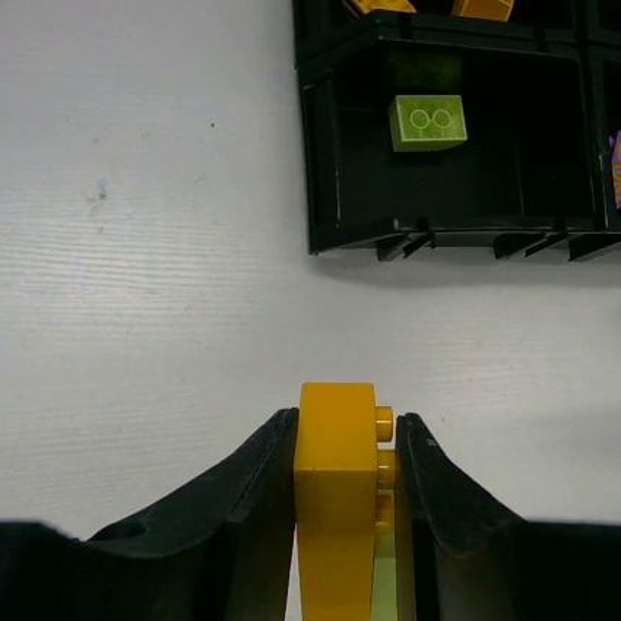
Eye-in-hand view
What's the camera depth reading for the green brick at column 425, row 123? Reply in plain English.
Around 0.38 m.

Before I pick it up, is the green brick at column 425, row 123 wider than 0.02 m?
yep

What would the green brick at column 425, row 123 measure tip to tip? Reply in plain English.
Maybe 0.05 m.

